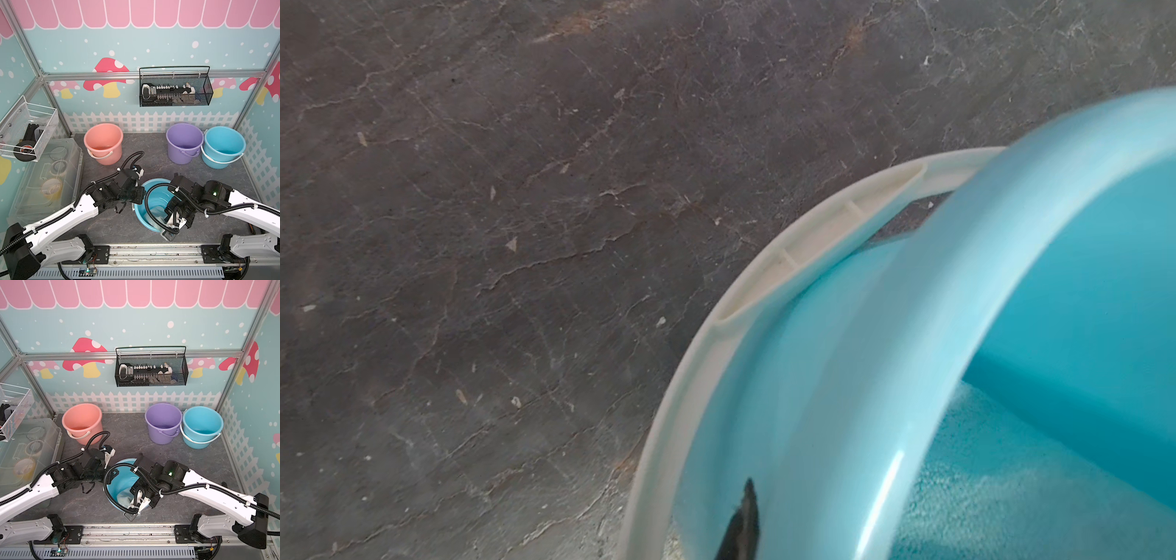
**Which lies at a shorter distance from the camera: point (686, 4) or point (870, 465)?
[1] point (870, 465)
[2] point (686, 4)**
1

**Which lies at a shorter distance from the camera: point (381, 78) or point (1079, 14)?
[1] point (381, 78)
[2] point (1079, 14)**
1

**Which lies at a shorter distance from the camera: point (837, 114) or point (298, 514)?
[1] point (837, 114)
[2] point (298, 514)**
2

